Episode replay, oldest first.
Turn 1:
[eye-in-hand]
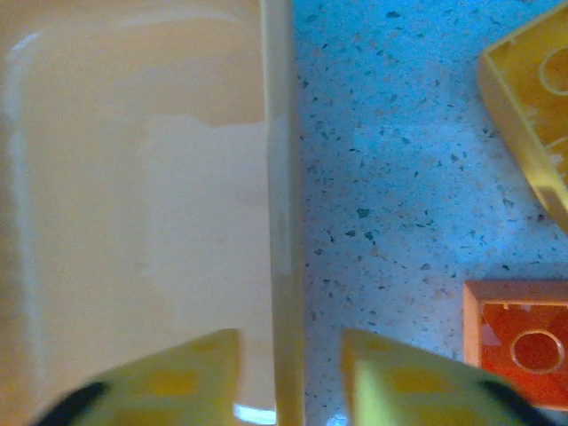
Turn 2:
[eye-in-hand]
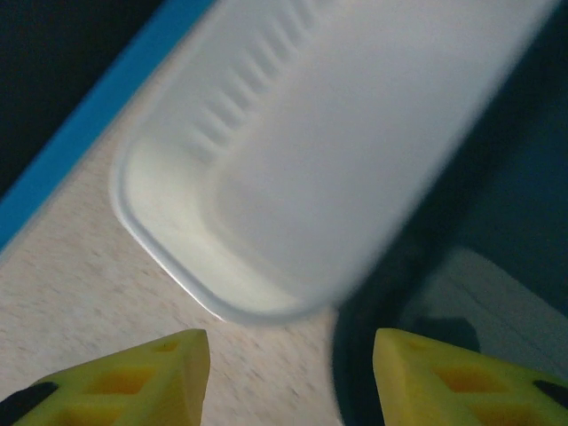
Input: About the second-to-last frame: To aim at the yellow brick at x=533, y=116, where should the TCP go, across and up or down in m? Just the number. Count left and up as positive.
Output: -0.066, +0.055
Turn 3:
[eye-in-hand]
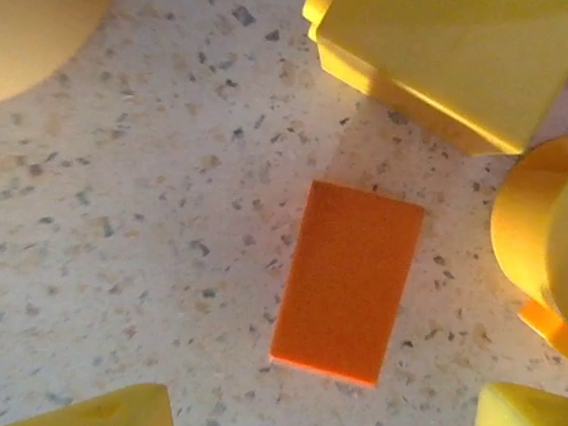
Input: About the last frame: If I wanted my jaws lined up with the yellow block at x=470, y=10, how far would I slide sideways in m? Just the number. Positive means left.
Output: -0.023
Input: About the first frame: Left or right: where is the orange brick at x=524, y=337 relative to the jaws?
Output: right
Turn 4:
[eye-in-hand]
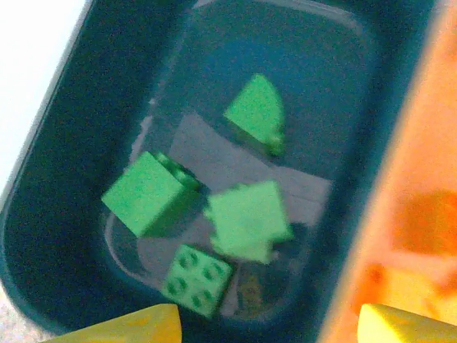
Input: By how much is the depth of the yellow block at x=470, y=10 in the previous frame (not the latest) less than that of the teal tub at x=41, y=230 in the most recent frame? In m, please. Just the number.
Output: 0.089
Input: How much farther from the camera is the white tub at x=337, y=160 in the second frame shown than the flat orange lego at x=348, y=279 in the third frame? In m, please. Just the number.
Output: 0.130
